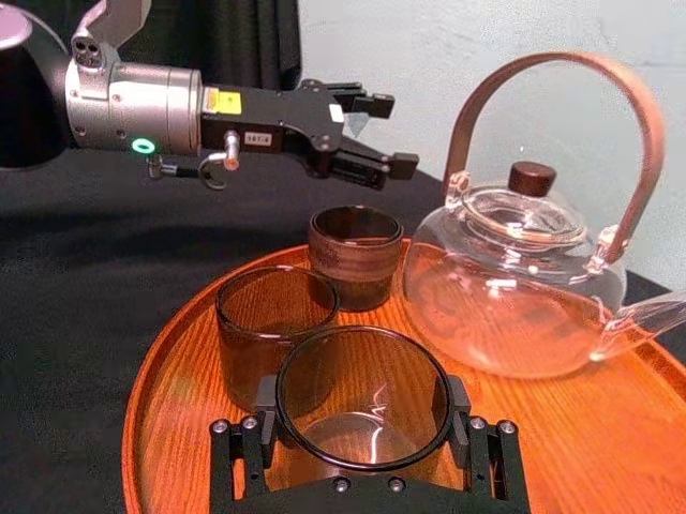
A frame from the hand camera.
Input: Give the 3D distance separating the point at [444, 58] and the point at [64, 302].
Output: 20.8 inches.
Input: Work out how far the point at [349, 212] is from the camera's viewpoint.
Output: 13.5 inches.
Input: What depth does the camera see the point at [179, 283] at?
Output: 13.5 inches.
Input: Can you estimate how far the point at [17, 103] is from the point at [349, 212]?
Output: 8.8 inches.
